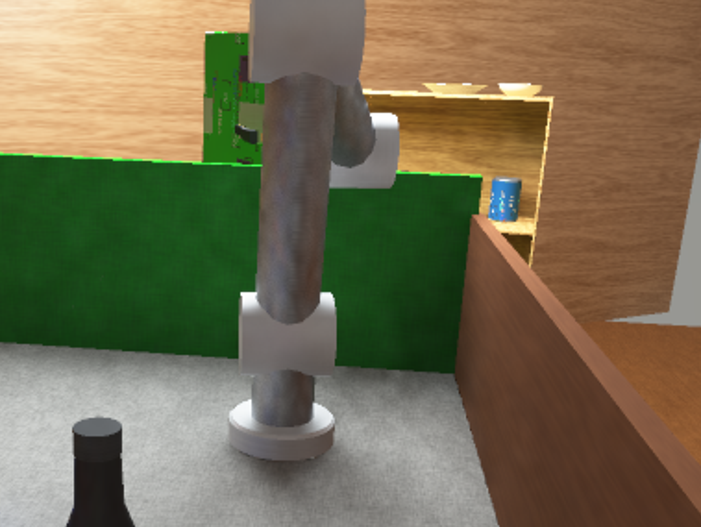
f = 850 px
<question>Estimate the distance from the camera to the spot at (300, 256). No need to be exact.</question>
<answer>948 millimeters</answer>
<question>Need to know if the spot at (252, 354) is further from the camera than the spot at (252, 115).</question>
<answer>no</answer>
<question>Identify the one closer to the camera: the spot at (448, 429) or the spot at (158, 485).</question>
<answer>the spot at (158, 485)</answer>
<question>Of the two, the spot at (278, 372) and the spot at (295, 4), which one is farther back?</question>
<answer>the spot at (278, 372)</answer>
